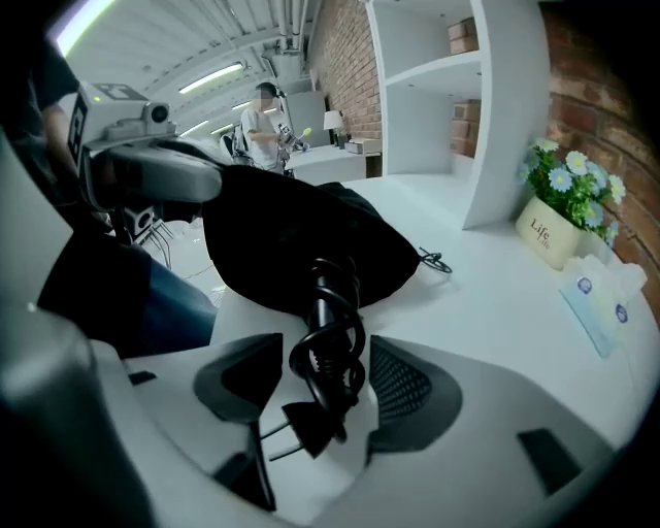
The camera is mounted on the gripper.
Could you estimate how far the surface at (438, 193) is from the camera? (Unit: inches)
~11.4 in

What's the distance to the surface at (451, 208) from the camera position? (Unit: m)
~0.244 m

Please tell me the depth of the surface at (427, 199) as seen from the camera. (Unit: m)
~0.276 m

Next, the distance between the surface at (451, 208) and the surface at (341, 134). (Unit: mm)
~1321 mm

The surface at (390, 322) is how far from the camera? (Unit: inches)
~5.2 in

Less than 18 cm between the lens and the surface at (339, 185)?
no

